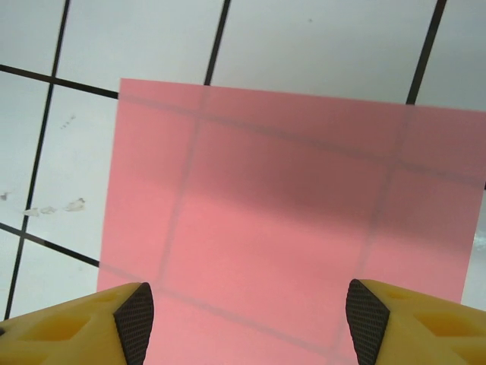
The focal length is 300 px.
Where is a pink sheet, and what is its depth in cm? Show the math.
Pixel: (296, 205)
Edge pixels: (105, 217), (470, 254)
Apparent size = √((470 - 105)² + (254 - 217)²) = 367 px
True size ≈ 18.9 cm
Distance = focal length × true size / apparent size = 300 × 18.9 / 367 = 15.4 cm
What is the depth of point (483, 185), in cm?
13.2
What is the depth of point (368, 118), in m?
0.14
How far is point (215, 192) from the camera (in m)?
0.16
